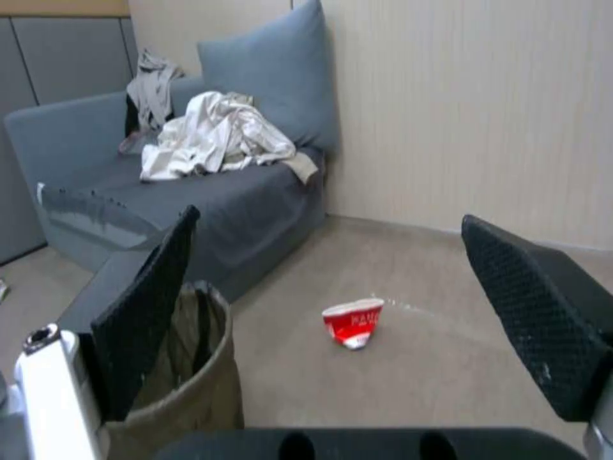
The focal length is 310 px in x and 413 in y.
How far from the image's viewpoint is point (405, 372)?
70.5 cm

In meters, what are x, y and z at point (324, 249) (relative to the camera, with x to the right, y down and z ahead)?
(0.068, 0.050, 1.218)

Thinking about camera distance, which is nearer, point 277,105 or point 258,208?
point 258,208

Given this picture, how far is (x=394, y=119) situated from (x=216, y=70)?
2.523 feet

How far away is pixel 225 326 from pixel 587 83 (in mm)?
1067

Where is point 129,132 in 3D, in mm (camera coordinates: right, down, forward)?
(-1019, -434, 1791)

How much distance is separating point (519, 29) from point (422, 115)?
1.068 ft

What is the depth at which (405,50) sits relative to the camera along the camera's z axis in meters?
1.084

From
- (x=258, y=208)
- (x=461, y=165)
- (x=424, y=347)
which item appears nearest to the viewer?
(x=424, y=347)

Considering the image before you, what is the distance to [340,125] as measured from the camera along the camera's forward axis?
4.248 feet

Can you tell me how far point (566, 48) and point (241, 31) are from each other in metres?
1.230

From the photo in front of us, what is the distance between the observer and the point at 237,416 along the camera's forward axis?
1.721ft

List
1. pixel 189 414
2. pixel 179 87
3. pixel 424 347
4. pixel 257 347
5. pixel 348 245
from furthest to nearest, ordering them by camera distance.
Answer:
pixel 179 87 → pixel 348 245 → pixel 257 347 → pixel 424 347 → pixel 189 414

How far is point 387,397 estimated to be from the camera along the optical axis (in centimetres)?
66.3

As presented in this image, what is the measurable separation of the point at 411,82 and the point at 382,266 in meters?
0.502

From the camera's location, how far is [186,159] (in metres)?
1.146

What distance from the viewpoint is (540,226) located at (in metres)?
1.006

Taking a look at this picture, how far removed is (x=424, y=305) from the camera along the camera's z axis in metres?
0.872

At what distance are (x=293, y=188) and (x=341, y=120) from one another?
0.338 m

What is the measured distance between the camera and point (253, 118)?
3.832ft

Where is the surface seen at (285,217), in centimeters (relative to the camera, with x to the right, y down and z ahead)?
(-7.5, -3.9, 109.9)

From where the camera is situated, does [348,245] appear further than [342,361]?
Yes

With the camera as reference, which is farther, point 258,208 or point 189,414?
point 258,208
